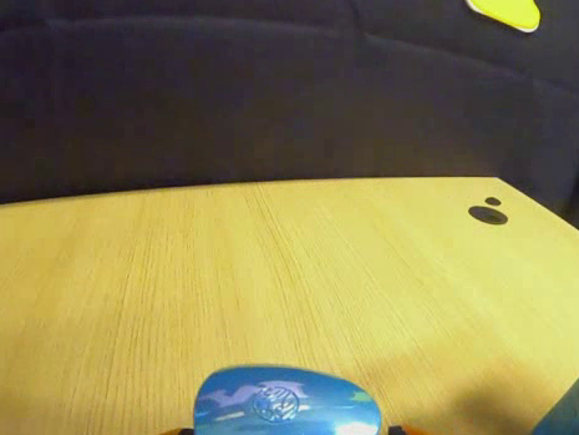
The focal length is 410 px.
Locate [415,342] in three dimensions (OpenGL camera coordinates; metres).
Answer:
(0.096, -0.106, -0.285)

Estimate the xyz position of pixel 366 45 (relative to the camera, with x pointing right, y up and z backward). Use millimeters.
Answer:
(87, 231, -428)

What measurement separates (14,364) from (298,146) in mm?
407

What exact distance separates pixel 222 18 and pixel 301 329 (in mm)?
352

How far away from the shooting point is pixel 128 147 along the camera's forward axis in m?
0.44

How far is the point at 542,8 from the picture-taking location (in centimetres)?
44.1

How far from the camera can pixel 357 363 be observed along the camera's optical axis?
263mm

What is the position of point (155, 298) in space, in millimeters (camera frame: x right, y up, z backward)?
(-111, -73, -312)

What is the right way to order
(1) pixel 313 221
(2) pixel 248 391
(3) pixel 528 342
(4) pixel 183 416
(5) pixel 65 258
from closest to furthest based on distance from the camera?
(2) pixel 248 391 < (4) pixel 183 416 < (3) pixel 528 342 < (5) pixel 65 258 < (1) pixel 313 221

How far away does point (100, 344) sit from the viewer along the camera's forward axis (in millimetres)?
259

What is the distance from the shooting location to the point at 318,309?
31.4cm

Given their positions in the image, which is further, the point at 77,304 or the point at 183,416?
the point at 77,304

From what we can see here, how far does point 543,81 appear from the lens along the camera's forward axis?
1.707 feet

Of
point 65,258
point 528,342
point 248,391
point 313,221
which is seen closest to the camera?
point 248,391

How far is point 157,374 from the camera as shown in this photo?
24.1 cm

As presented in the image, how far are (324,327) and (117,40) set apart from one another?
1.222ft

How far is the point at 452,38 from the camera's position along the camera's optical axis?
444 millimetres

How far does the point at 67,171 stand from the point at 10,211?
104 millimetres

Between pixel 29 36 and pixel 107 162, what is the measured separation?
201mm

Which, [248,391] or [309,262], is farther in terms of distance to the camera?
[309,262]

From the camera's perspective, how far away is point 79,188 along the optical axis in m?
0.45

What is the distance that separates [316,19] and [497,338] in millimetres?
403

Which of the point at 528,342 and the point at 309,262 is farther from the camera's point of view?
the point at 309,262
